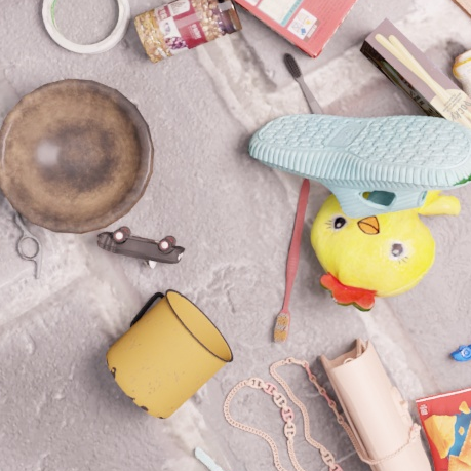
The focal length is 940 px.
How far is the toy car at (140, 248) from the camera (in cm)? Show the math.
Endpoints: (96, 235), (182, 253)
Actual span ≈ 9.5 cm
Span in pixels = √((182 − 96)² + (253 − 235)²) = 88 px
Depth = focal length × actual span ÷ span in pixels = 940 × 9.5 ÷ 88 = 101.5 cm
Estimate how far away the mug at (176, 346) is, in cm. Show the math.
Endpoints: (122, 392), (206, 315)
Actual span ≈ 12.0 cm
Span in pixels = √((206 − 122)² + (392 − 315)²) = 114 px
Depth = focal length × actual span ÷ span in pixels = 940 × 12.0 ÷ 114 = 98.9 cm
